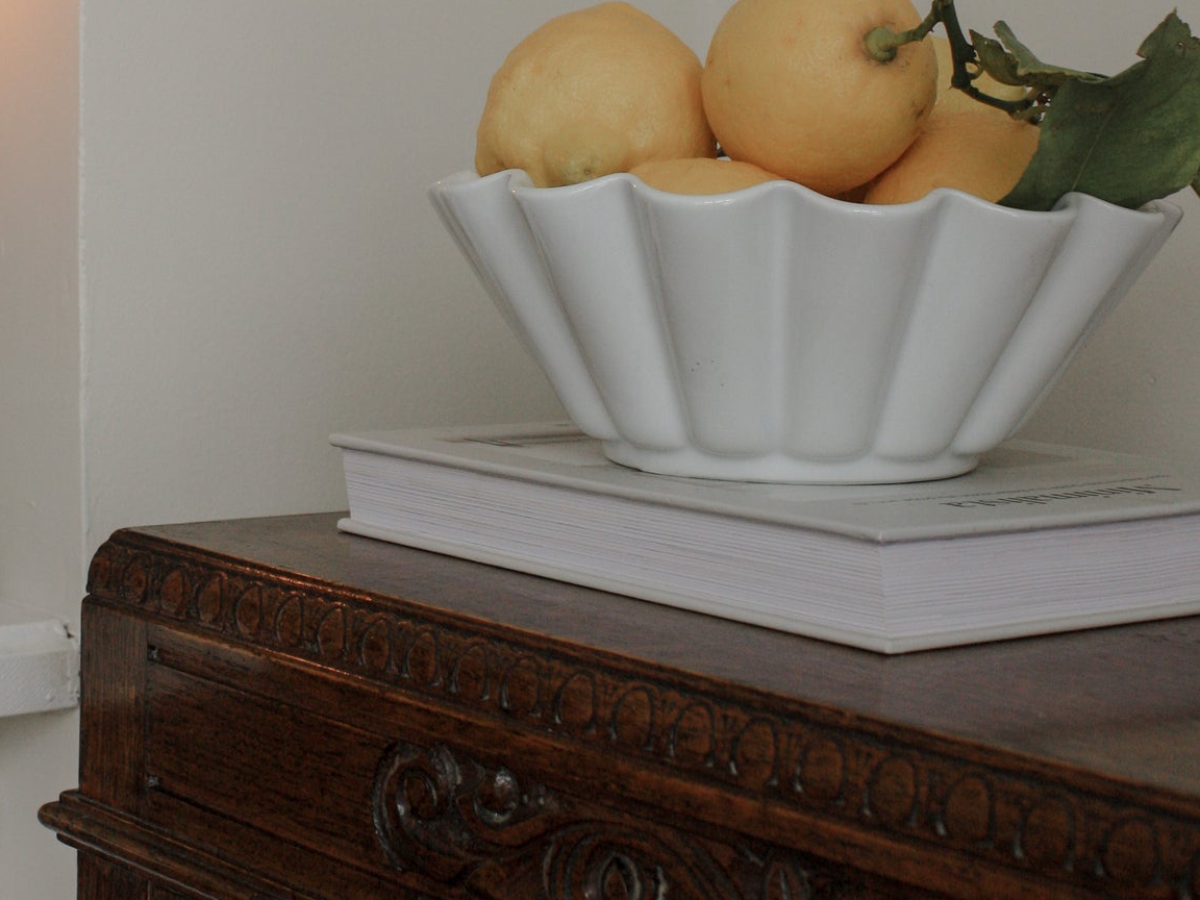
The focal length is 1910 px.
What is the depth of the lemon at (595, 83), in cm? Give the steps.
Edge pixels: (475, 146), (715, 145)
Actual size ≈ 8.3 cm
Size in the image = √((715 − 475)² + (146 − 145)²) = 240 px
Distance = focal length × actual size ÷ size in the image = 1910 × 8.3 ÷ 240 = 66.1 cm
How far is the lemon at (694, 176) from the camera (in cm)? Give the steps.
Edge pixels: (635, 177), (770, 172)
Actual size ≈ 4.4 cm
Size in the image = √((770 − 635)² + (177 − 172)²) = 135 px
Distance = focal length × actual size ÷ size in the image = 1910 × 4.4 ÷ 135 = 62.3 cm
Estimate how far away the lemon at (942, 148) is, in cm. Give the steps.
Edge pixels: (863, 201), (1038, 129)
Actual size ≈ 6.3 cm
Size in the image = √((1038 − 863)² + (201 − 129)²) = 189 px
Distance = focal length × actual size ÷ size in the image = 1910 × 6.3 ÷ 189 = 63.7 cm
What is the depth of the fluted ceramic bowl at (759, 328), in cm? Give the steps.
Edge pixels: (433, 192), (1174, 230)
Actual size ≈ 23.7 cm
Size in the image = √((1174 − 433)² + (230 − 192)²) = 742 px
Distance = focal length × actual size ÷ size in the image = 1910 × 23.7 ÷ 742 = 61.0 cm
